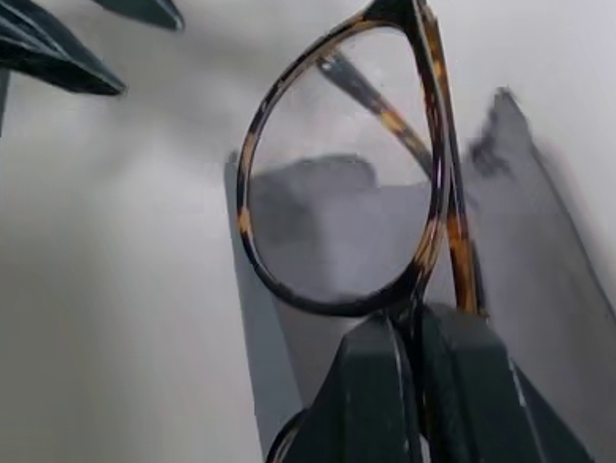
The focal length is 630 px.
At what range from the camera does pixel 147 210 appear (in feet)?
0.846

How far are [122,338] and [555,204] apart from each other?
16.9 cm

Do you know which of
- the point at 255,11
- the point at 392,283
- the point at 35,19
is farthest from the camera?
the point at 255,11

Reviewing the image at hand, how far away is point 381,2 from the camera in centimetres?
12.5

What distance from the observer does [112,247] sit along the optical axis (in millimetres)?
249

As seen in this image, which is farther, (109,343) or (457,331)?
(109,343)

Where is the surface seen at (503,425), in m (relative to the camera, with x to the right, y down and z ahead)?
(0.021, 0.021, 0.063)

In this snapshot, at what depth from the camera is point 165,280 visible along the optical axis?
237 millimetres

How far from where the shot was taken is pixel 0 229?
0.262m

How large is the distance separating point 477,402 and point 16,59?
7.42 inches

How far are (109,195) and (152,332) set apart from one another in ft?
0.233

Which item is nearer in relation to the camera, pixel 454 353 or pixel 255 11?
pixel 454 353

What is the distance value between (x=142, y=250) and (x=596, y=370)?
17.0 cm

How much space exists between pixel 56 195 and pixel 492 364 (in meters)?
0.238

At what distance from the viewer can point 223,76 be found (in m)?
0.300

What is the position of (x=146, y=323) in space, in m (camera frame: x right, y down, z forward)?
(-0.058, 0.033, 0.226)

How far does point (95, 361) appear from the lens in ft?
0.720

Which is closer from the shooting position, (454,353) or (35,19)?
(454,353)

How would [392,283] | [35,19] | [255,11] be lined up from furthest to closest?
[255,11] > [35,19] > [392,283]

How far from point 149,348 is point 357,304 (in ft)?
0.447

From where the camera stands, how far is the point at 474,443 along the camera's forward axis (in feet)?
0.201

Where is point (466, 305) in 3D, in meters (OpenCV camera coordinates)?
(0.026, 0.012, 0.101)

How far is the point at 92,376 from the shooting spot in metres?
0.216
